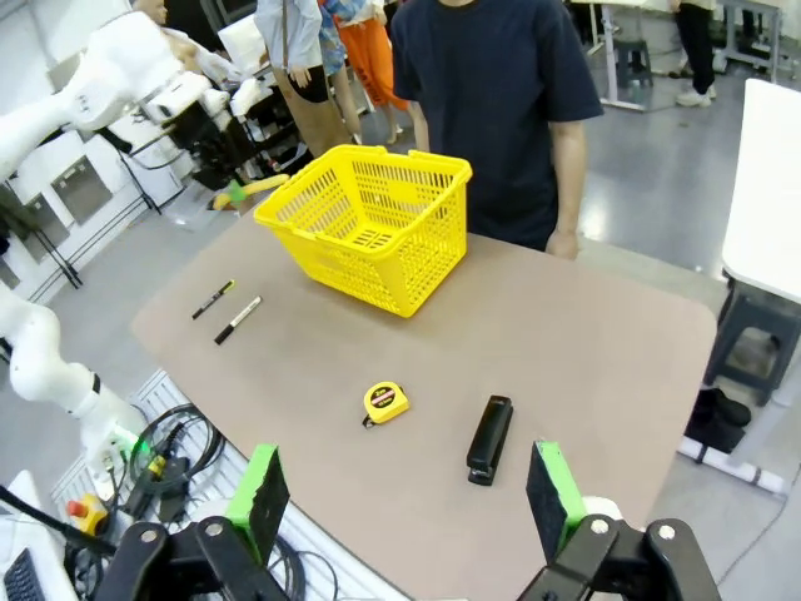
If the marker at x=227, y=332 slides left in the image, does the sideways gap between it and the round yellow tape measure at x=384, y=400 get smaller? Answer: No.
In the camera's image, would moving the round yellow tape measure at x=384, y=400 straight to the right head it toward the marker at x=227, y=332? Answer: No.
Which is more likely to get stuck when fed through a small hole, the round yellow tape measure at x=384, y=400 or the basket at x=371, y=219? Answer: The basket.
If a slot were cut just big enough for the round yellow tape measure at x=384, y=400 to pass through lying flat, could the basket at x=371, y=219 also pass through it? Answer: No.
